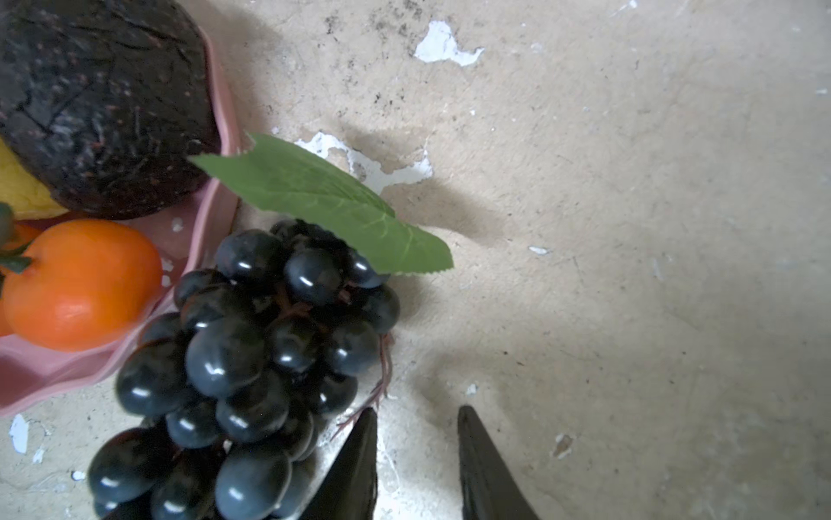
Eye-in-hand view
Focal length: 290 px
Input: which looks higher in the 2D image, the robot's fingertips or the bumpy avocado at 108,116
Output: The bumpy avocado at 108,116.
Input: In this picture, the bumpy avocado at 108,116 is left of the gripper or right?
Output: Left.
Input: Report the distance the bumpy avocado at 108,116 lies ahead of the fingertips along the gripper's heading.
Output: 0.036 m.
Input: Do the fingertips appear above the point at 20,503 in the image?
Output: Yes.
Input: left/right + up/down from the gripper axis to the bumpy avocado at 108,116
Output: Left by 0.096 m and up by 0.085 m.
